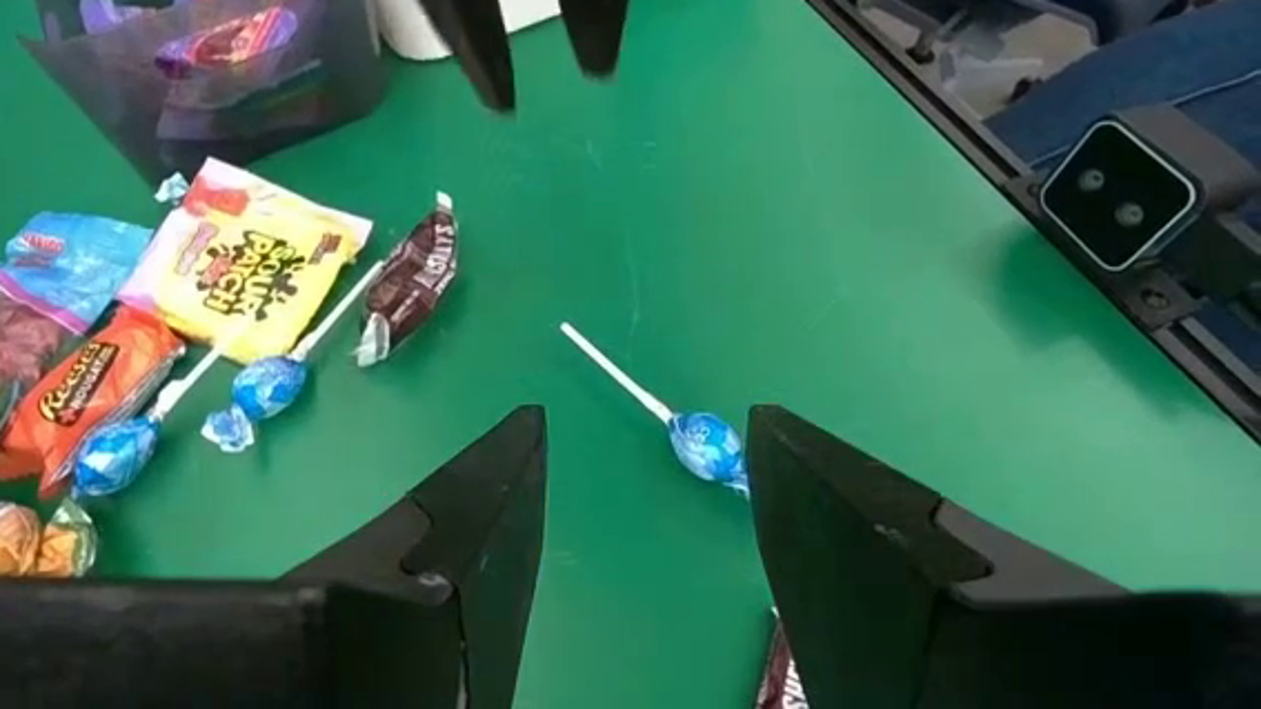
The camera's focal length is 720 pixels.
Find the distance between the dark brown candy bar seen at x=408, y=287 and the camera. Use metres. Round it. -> 0.27 m.
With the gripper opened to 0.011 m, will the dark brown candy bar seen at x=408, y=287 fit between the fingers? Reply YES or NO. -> NO.
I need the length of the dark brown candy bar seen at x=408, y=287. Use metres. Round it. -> 0.07 m.
